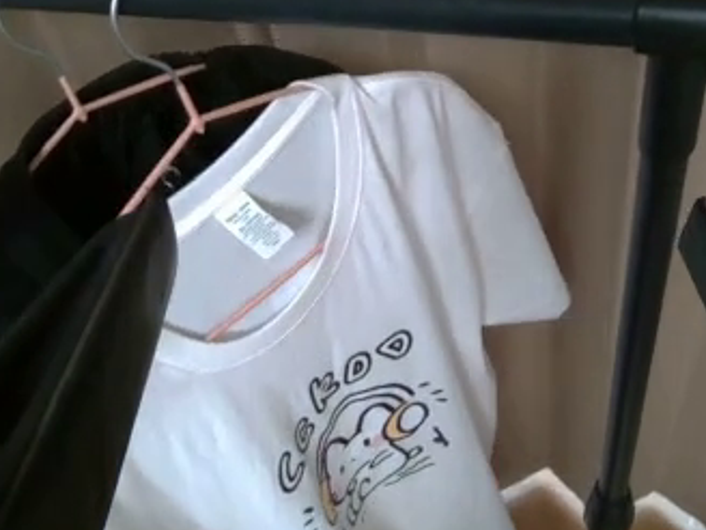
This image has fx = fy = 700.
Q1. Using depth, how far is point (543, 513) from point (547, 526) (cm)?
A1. 2.4

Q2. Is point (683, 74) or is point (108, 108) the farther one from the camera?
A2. point (108, 108)

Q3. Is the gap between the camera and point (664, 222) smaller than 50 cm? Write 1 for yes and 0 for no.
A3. 1

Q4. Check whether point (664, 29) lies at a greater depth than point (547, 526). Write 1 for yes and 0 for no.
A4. 0

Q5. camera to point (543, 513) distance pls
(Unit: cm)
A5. 123.3

